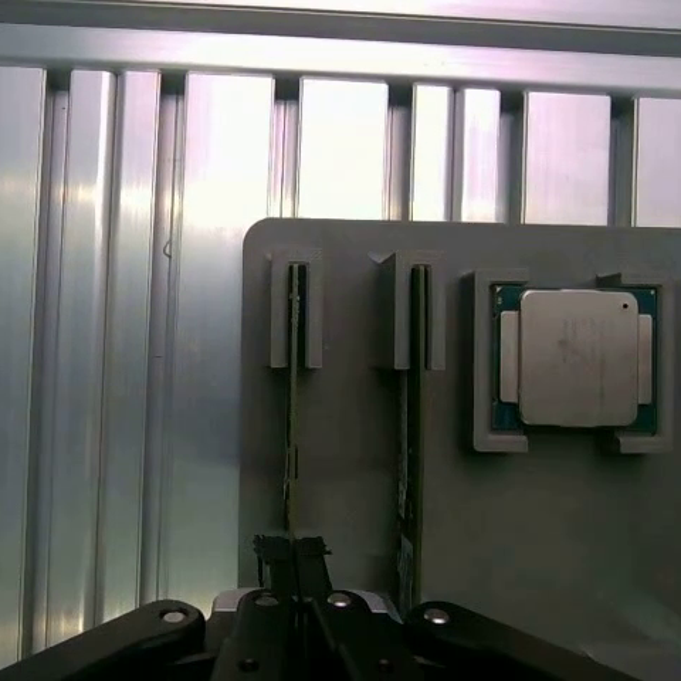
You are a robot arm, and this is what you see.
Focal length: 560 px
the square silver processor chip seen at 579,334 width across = 3.8 cm
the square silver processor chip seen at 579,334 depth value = 17.3 cm
